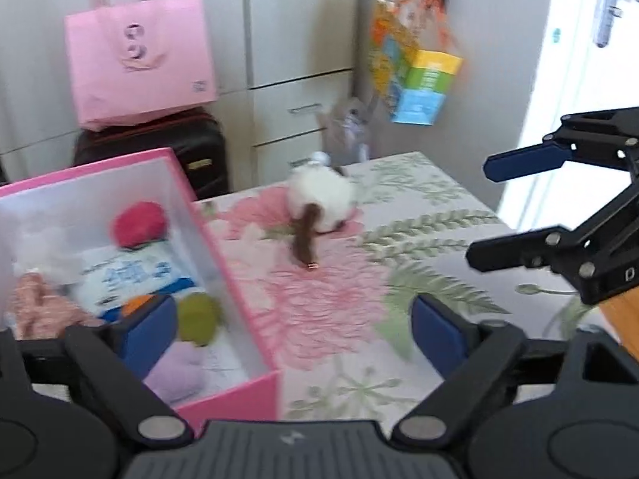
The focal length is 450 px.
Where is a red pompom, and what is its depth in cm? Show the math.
Position in the image: (139, 224)
Edge pixels: (132, 205), (145, 244)
Span in pixels = √((145 - 132)² + (244 - 205)²) = 41 px
True span ≈ 4.2 cm
Depth = focal length · true span / span in pixels = 450 · 4.2 / 41 = 46.1 cm
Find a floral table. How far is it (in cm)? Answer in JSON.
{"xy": [344, 305], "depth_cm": 42.5}
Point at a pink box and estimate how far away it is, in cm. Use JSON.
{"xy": [214, 260], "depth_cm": 33.9}
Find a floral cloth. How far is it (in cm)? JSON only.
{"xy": [37, 305], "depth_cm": 30.7}
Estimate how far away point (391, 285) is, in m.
0.445
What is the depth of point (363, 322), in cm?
40.7
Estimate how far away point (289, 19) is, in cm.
114.8
